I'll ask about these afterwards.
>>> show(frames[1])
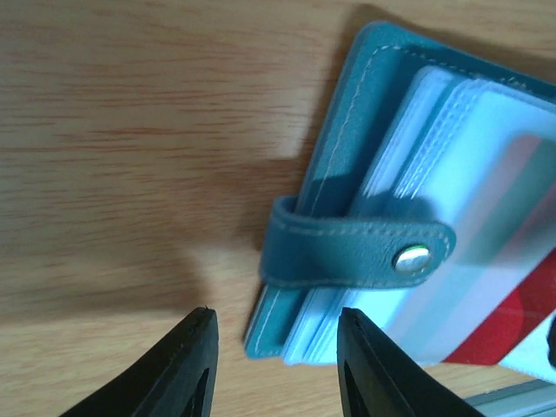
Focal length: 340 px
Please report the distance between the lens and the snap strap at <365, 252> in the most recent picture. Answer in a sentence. The depth is 7.9 centimeters.
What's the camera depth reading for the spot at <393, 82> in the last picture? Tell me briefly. Approximately 7.0 centimeters.
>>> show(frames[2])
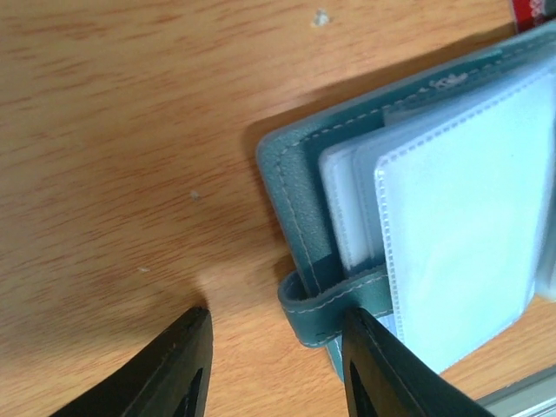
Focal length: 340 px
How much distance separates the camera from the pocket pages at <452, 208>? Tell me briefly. Maybe 7.9 centimeters.
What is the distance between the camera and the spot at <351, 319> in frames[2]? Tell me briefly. Close to 8.7 centimeters.
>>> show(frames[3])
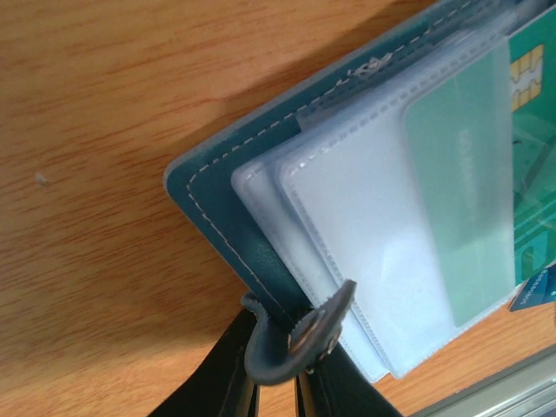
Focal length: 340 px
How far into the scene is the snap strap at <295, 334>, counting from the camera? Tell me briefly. 8.1 centimeters from the camera.
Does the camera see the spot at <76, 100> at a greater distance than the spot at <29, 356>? no
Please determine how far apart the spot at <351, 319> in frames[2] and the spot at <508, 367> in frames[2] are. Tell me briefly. Around 14.1 centimeters.
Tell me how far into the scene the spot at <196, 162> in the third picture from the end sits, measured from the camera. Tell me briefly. Somewhere near 7.5 centimeters.
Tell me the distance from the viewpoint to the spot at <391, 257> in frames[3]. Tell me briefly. Roughly 8.0 centimeters.
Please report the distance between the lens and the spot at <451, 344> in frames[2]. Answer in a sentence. The camera is 11.1 centimeters from the spot at <451, 344> in frames[2].
